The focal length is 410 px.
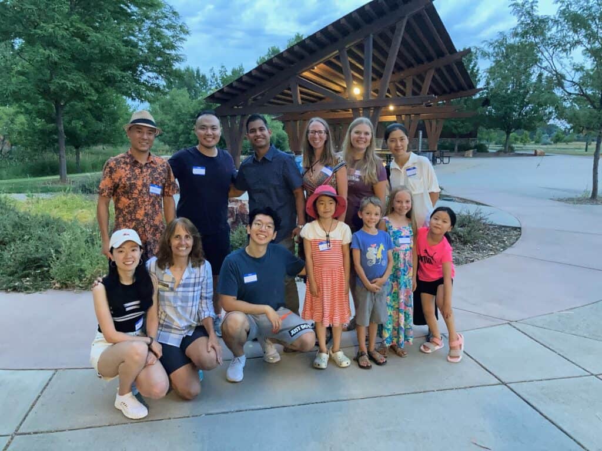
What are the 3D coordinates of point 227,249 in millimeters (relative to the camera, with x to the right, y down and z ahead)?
(-636, 210, 3508)

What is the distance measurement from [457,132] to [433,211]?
38.0 m

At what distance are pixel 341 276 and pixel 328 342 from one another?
68cm

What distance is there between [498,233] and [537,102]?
595cm

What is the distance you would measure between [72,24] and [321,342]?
1580 cm

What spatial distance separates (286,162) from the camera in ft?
10.4

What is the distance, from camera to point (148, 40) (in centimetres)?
1598

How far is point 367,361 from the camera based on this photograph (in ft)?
9.66

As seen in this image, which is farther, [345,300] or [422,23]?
[422,23]

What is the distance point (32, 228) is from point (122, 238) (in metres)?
4.21

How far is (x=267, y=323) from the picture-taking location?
288 centimetres

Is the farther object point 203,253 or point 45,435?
point 203,253

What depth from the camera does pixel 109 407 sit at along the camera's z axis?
97.3 inches

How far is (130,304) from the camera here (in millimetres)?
2494

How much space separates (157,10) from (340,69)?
8.48 meters

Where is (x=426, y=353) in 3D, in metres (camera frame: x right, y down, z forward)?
(0.97, 0.99, 3.15)

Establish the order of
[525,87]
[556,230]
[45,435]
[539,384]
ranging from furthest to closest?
1. [525,87]
2. [556,230]
3. [539,384]
4. [45,435]

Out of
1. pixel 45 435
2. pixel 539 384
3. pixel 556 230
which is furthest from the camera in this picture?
pixel 556 230

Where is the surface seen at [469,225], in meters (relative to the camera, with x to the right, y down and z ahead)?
(2.78, 0.00, 6.72)

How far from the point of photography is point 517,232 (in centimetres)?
696

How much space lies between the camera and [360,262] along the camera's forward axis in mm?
2975

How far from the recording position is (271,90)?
465 inches

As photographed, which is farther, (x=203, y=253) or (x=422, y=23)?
(x=422, y=23)
